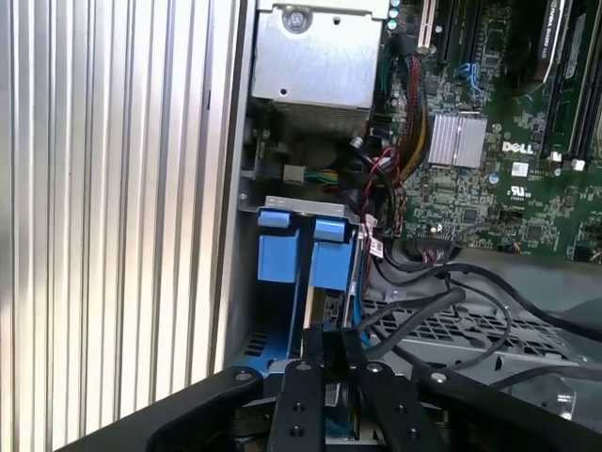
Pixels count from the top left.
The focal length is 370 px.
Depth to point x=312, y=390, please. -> 0.097 m
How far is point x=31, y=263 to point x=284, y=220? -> 0.329 m
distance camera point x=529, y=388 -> 0.248 m
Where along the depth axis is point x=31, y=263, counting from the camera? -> 0.386 m
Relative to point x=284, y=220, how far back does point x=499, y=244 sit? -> 0.130 m
